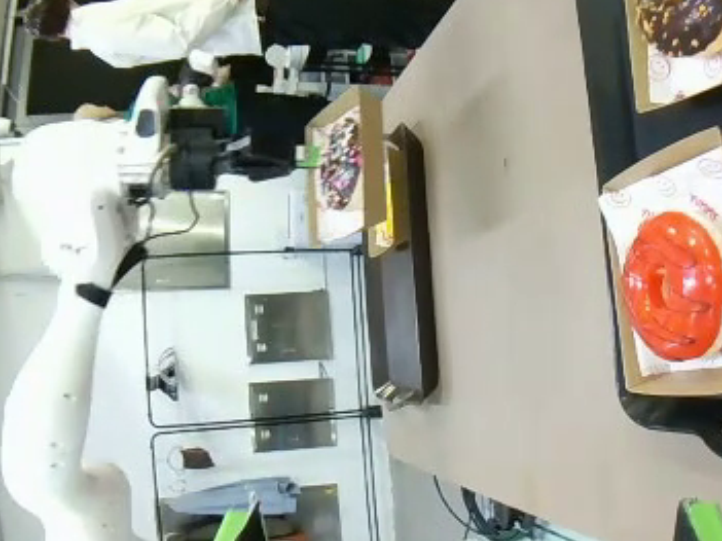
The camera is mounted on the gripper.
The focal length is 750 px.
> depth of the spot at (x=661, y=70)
It's 42.2 centimeters away.
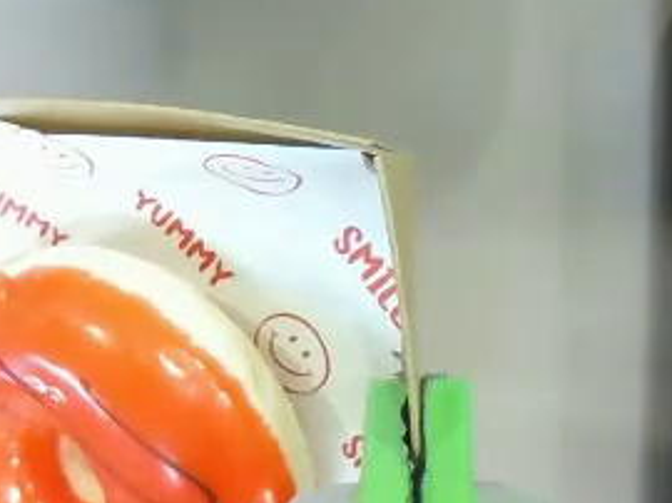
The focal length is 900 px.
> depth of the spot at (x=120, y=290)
It's 14.3 centimeters away.
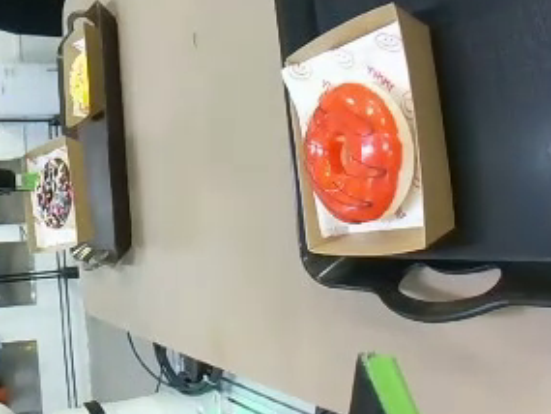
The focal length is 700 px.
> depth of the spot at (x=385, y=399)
It's 11.9 centimeters away.
